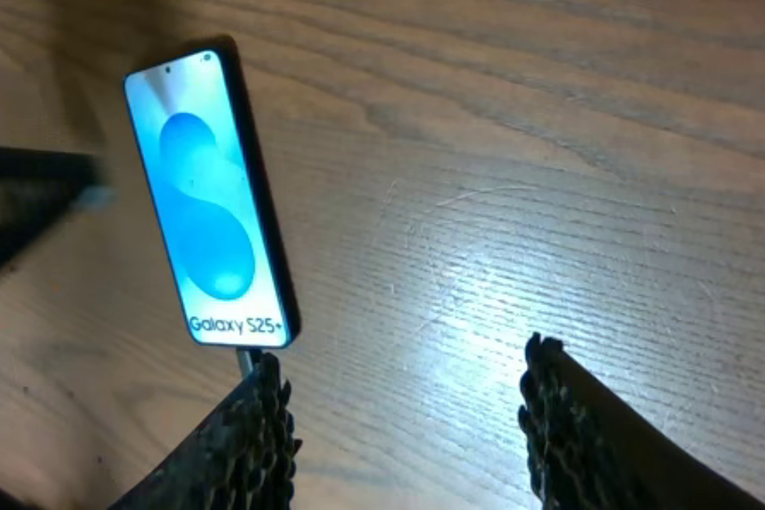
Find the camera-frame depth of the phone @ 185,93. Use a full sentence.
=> The distance from the camera to the phone @ 185,93 comes out to 27.7 cm.
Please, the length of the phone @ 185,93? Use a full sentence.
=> Based on the photo, the length of the phone @ 185,93 is estimated at 15.5 cm.
